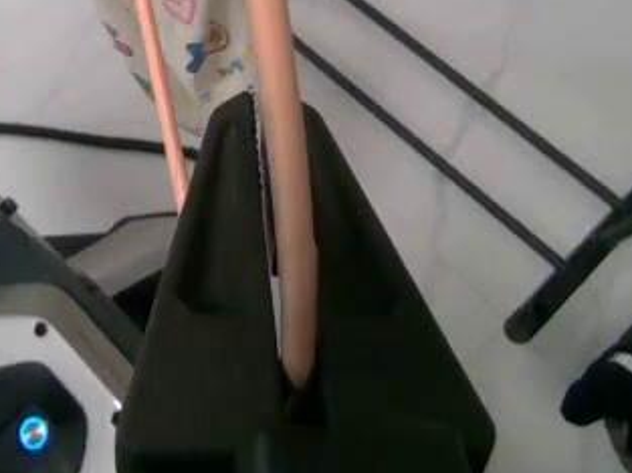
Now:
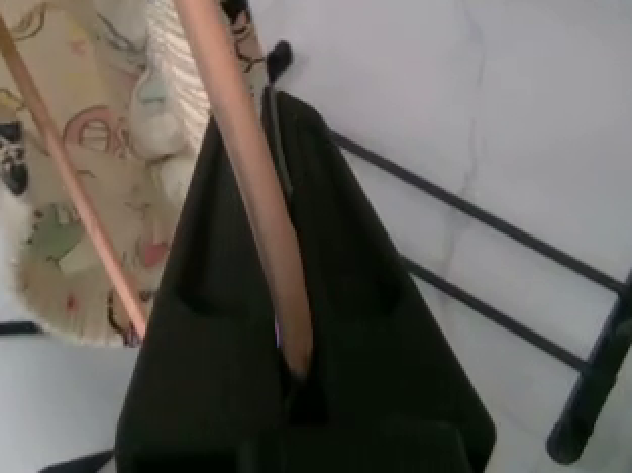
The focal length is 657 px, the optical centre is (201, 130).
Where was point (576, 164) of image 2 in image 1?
[606, 82]
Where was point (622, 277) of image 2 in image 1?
[621, 193]
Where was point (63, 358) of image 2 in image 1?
[81, 163]
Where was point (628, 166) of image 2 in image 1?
out of view
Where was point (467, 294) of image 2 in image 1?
[466, 179]
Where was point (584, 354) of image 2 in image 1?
[564, 253]
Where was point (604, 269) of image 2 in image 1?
[606, 183]
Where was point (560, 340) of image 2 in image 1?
[545, 237]
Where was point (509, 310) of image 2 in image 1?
[502, 201]
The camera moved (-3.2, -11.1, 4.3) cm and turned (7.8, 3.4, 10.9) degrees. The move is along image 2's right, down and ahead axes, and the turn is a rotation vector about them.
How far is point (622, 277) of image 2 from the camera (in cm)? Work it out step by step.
Match in image 1: (621, 193)
Lens distortion: too large to triangulate
Estimated depth ≈ 102.1 cm
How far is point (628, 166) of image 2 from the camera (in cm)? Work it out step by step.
Match in image 1: out of view, so can't triangulate
Estimated depth ≈ 111.0 cm
